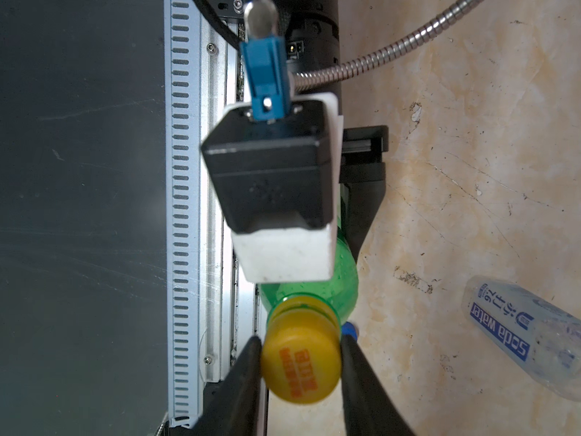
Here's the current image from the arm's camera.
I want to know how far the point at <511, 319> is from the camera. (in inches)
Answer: 9.1 in
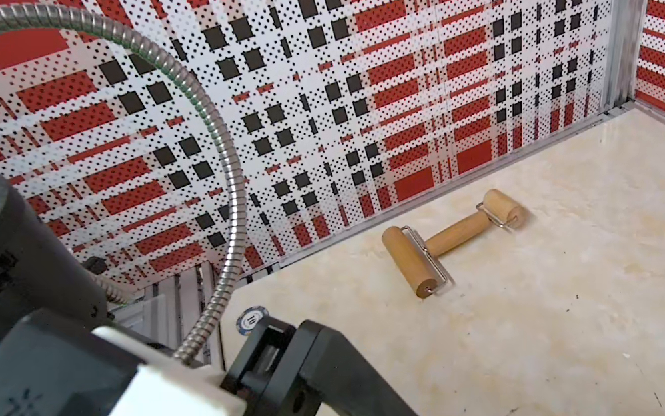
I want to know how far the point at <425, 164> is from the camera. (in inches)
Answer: 28.3 in
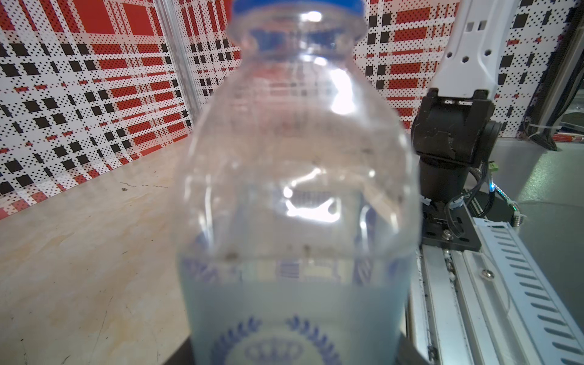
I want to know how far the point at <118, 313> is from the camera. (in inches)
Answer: 8.6 in
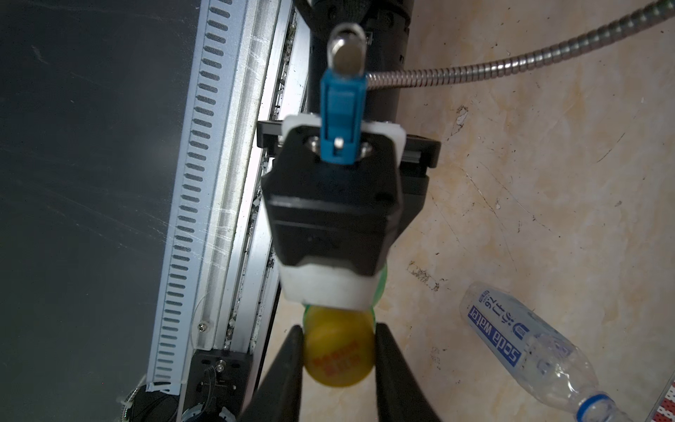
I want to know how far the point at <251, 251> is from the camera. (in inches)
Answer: 11.0 in
